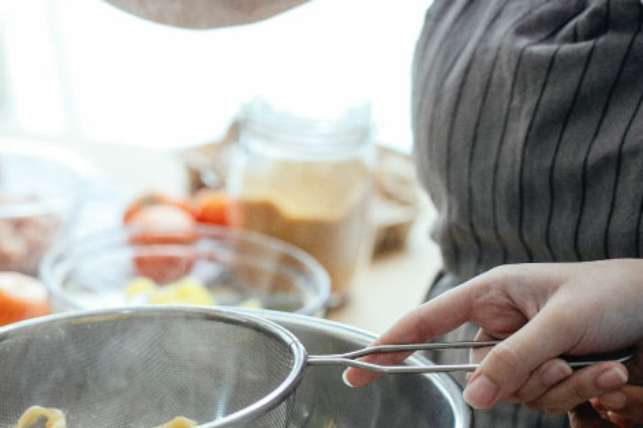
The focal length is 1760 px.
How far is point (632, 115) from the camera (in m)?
0.921
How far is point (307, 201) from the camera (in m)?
1.288
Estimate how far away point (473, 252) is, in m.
1.002
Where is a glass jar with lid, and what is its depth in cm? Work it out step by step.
Location: (306, 183)
Edge pixels: (262, 101), (355, 273)
Size in pixels = sqrt((355 - 262)^2 + (273 - 101)^2) = 196 px
Actual size: about 14.2 cm
Distance = focal length * actual size / size in pixels = 1760 * 14.2 / 196 = 127.5 cm
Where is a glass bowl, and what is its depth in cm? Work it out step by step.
Location: (184, 269)
Edge pixels: (40, 266), (326, 274)
Size in pixels = sqrt((326 - 40)^2 + (274 - 266)^2) = 286 px
Actual size: about 20.7 cm
Distance = focal length * actual size / size in pixels = 1760 * 20.7 / 286 = 127.4 cm
